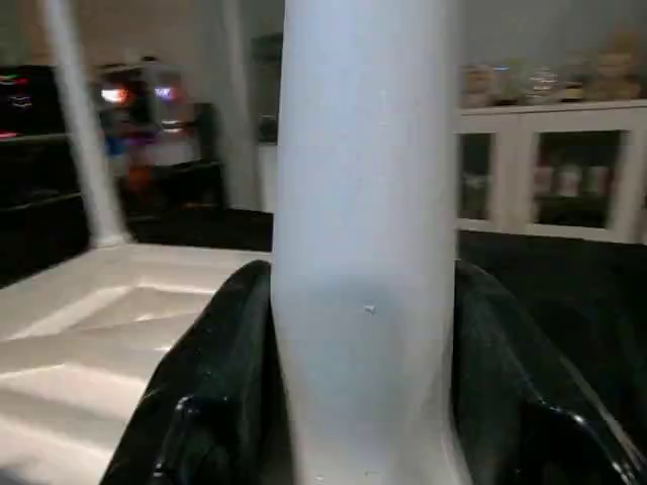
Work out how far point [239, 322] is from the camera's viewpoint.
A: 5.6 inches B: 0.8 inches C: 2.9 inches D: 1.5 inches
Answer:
C
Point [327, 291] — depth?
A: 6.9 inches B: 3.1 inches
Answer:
B
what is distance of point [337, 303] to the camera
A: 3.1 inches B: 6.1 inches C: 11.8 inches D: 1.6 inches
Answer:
A
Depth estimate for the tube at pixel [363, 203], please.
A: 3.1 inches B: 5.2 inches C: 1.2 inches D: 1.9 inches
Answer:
A
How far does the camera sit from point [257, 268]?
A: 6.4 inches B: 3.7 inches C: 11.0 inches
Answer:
B
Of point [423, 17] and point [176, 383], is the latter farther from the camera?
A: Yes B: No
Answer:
B
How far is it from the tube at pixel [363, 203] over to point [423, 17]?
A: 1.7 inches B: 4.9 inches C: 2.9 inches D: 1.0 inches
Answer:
A
